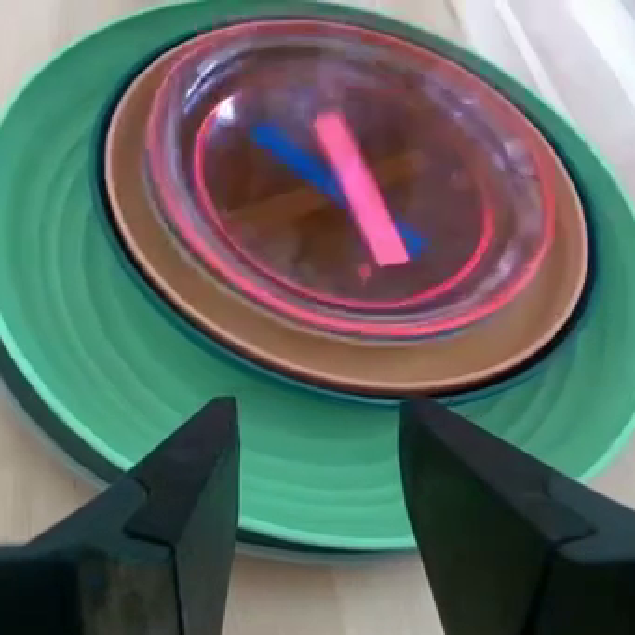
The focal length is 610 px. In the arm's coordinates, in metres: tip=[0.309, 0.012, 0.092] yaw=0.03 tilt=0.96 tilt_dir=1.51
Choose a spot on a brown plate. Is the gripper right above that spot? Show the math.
Brown plate: at (220, 308)
Going straight down, the gripper lands at: (265, 535)
Offset right in the picture ≈ -0.015 m
Offset up in the picture ≈ 0.070 m
Picture right, in the arm's axes = (cos(yaw), sin(yaw)) = (cos(0.03), sin(0.03)) = (1.000, 0.030)
Picture up, in the arm's axes = (-sin(yaw), cos(yaw)) = (-0.030, 1.000)
Move = offset right × picture right + offset up × picture up = -0.015 × (1.000, 0.030) + 0.070 × (-0.030, 1.000) = (-0.017, 0.070) m
Target = tip + move = (0.309, 0.012) + (-0.017, 0.070) = (0.292, 0.082) m
Length of the move = √((-0.017)² + 0.070²) = 0.072 m
Lined up (within 0.02 m)? 0.072 ≥ 0.02, so no
